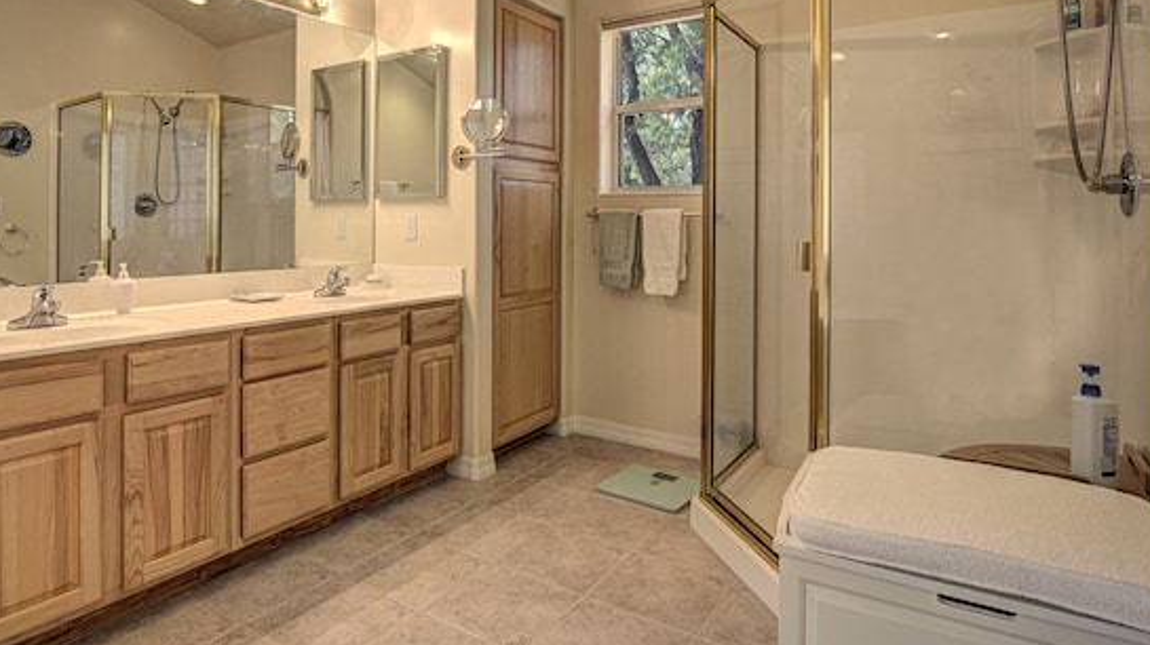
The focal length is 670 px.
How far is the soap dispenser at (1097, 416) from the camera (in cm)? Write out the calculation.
Endpoints: (1095, 363), (1093, 482)
Real size ≈ 30.8 cm
Apparent size = √((1095 - 1093)² + (482 - 363)²) = 119 px
Distance from the camera = focal length · real size / apparent size = 670 · 30.8 / 119 = 173.4 cm
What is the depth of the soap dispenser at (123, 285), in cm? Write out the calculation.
Endpoints: (125, 262), (120, 314)
Real size ≈ 17.6 cm
Apparent size = √((125 - 120)² + (314 - 262)²) = 52 px
Distance from the camera = focal length · real size / apparent size = 670 · 17.6 / 52 = 226.8 cm
